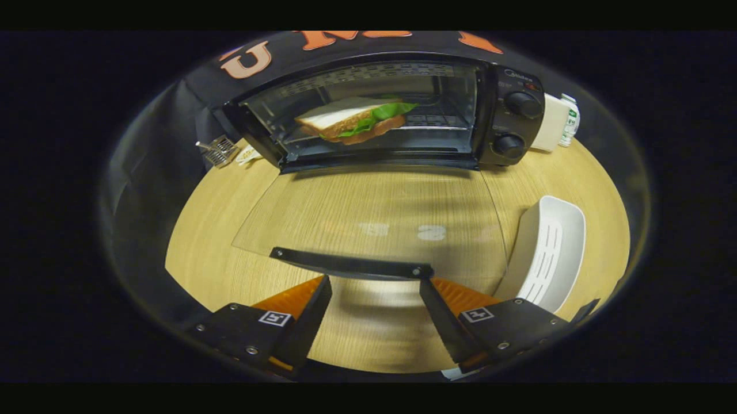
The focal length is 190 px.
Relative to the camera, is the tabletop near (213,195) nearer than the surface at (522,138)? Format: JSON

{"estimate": false}

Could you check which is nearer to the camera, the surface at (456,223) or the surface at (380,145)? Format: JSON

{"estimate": "surface at (456,223)"}

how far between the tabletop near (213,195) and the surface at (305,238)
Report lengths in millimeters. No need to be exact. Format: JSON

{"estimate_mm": 412}

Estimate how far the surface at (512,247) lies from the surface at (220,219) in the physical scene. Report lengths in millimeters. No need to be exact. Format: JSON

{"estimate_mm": 508}

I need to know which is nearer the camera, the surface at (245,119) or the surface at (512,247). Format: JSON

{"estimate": "surface at (512,247)"}

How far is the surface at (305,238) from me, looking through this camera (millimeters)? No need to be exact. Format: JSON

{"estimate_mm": 229}

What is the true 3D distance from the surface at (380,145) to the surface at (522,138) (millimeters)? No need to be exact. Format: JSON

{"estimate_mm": 189}

